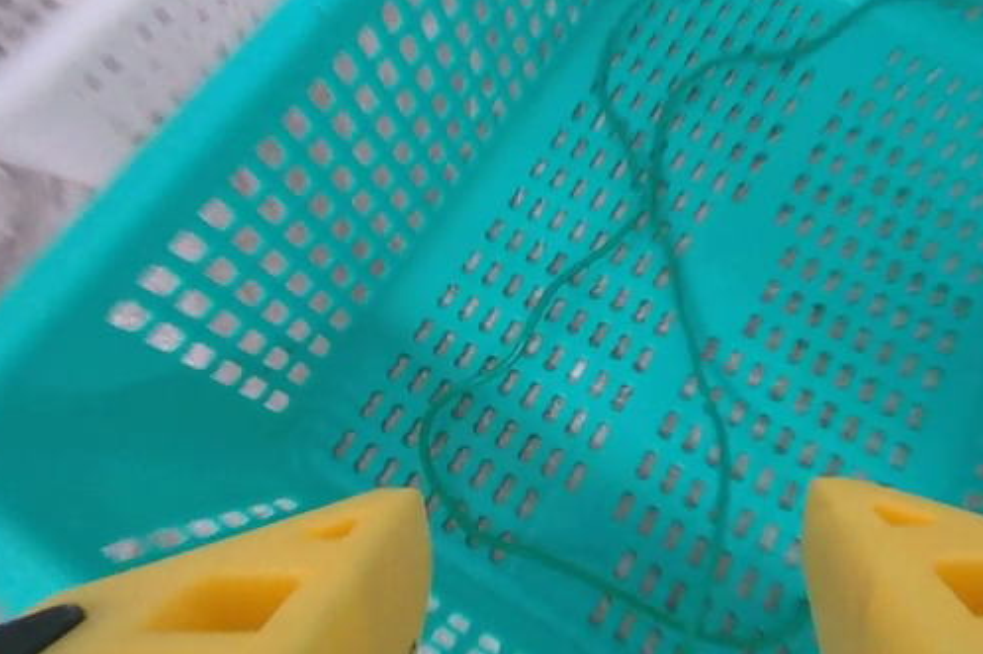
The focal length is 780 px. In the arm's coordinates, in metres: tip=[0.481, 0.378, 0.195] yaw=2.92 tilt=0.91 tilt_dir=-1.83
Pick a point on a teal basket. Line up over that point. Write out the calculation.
Teal basket: at (428, 10)
Going straight down, the gripper lands at: (595, 578)
Error right in the picture ≈ -0.050 m
Error up in the picture ≈ 0.156 m
Picture right, in the arm's axes = (cos(yaw), sin(yaw)) = (cos(2.92), sin(2.92)) = (-0.976, 0.220)
Picture up, in the arm's axes = (-sin(yaw), cos(yaw)) = (-0.220, -0.976)
Move = error right · picture right + error up · picture up = -0.050 · (-0.976, 0.220) + 0.156 · (-0.220, -0.976) = (0.014, -0.163) m
Target = tip + move = (0.481, 0.378) + (0.014, -0.163) = (0.495, 0.215) m
Length of the move = √(0.014² + (-0.163)²) = 0.164 m
Already lined up (within 0.02 m)? 0.164 ≥ 0.02, so no
